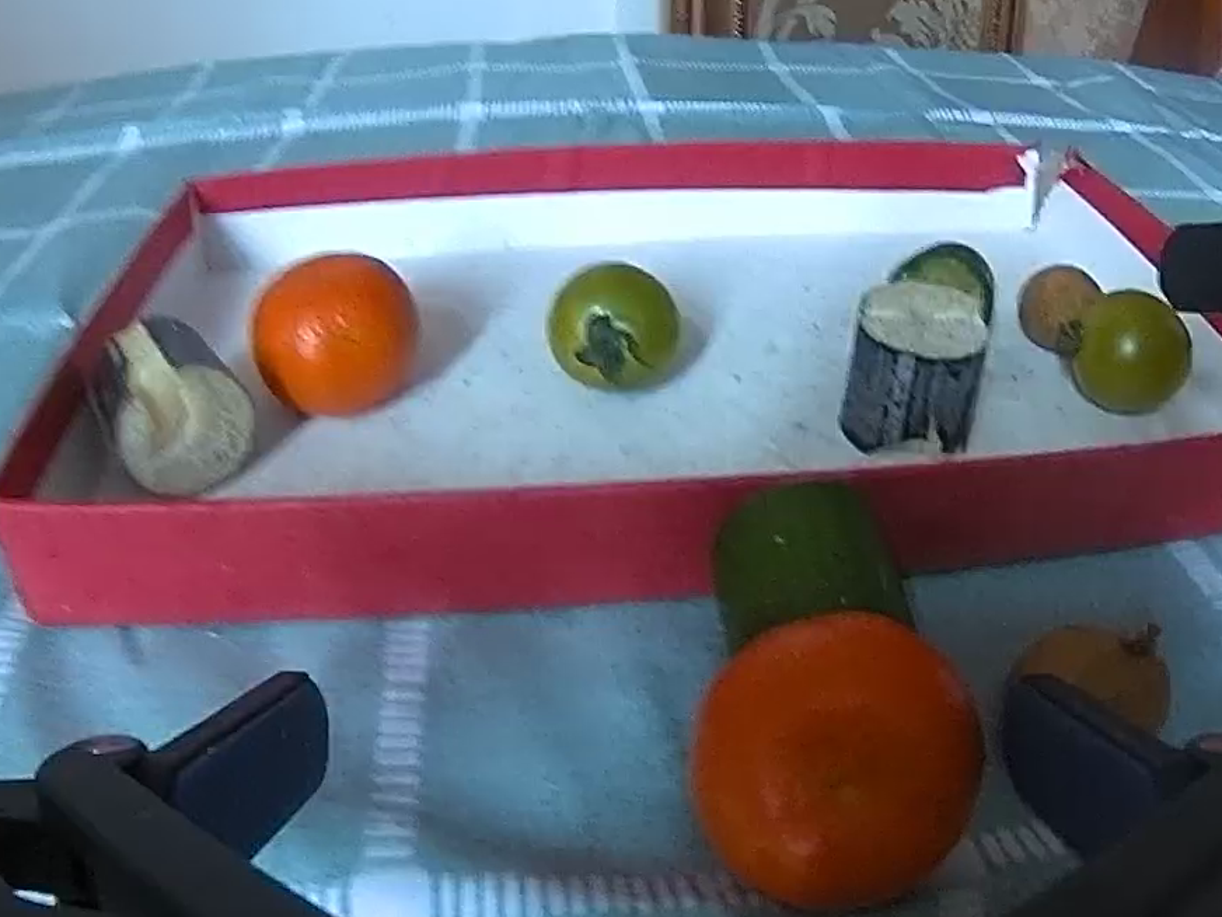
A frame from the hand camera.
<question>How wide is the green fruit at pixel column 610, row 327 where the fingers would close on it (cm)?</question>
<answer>3.3 cm</answer>
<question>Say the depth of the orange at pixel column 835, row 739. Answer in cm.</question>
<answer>Somewhere near 13.2 cm.</answer>
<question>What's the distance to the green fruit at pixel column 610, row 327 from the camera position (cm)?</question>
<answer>It's about 25.5 cm away.</answer>
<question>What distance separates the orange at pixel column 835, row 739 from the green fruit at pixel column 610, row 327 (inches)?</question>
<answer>I'd say 5.7 in.</answer>
